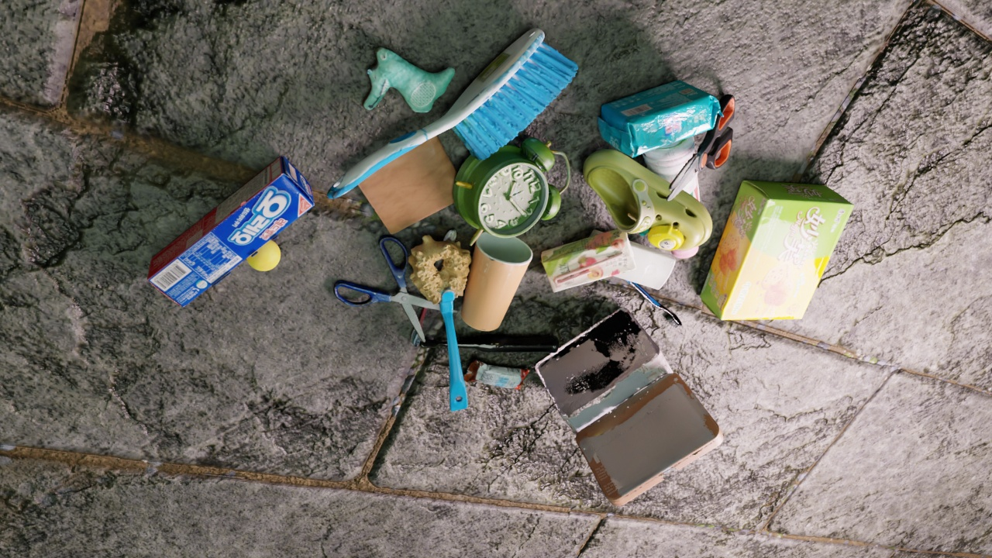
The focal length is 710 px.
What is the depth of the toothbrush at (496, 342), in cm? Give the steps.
Edges: (418, 342), (558, 342)
Actual span parallel to the image plane ~ 20.8 cm
Span in the image = 558 - 418 = 140 px
Distance = focal length * actual span / span in the image = 710 * 20.8 / 140 = 105.5 cm
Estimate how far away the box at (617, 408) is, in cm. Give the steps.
Edges: (572, 339), (661, 482)
Actual span parallel to the image plane ~ 24.3 cm
Span in the image = sqrt((661 - 572)**2 + (482 - 339)**2) = 168 px
Distance = focal length * actual span / span in the image = 710 * 24.3 / 168 = 102.7 cm
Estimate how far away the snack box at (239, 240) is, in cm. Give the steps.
Edges: (158, 290), (303, 175)
Actual span parallel to the image plane ~ 21.5 cm
Span in the image = sqrt((303 - 158)**2 + (290 - 175)**2) = 185 px
Distance = focal length * actual span / span in the image = 710 * 21.5 / 185 = 82.5 cm
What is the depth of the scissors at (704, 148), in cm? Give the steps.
Edges: (732, 95), (671, 200)
Actual span parallel to the image plane ~ 15.2 cm
Span in the image = sqrt((732 - 671)**2 + (200 - 95)**2) = 121 px
Distance = focal length * actual span / span in the image = 710 * 15.2 / 121 = 89.2 cm
